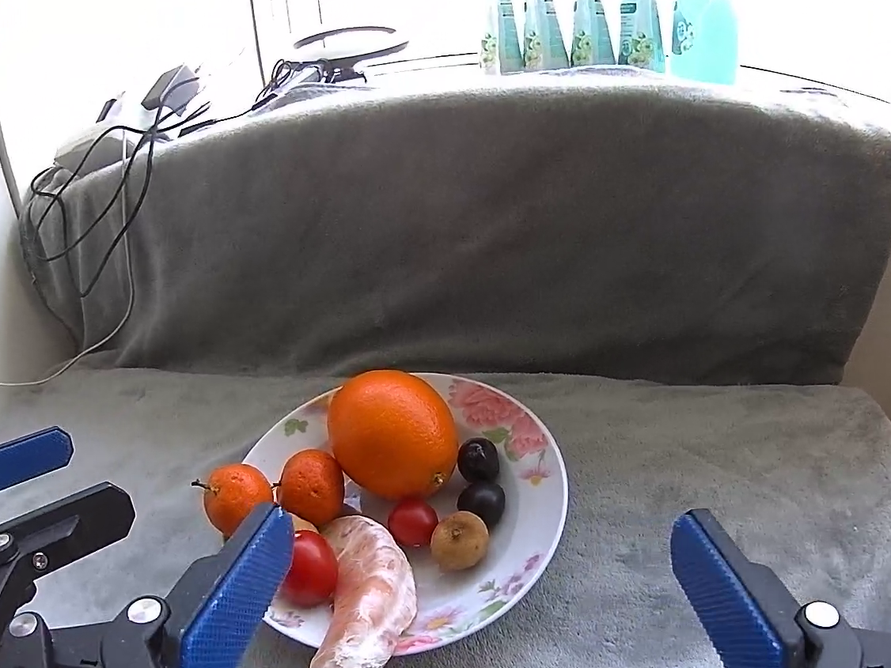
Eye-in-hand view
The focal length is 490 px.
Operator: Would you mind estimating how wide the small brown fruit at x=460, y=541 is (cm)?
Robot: Something like 2.8 cm.
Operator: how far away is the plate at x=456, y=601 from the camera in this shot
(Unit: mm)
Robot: Somewhere near 195 mm.
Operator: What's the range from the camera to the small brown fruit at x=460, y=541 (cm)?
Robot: Depth: 21.4 cm.
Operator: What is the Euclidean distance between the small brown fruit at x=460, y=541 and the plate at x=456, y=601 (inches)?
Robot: Just about 1.2 in.
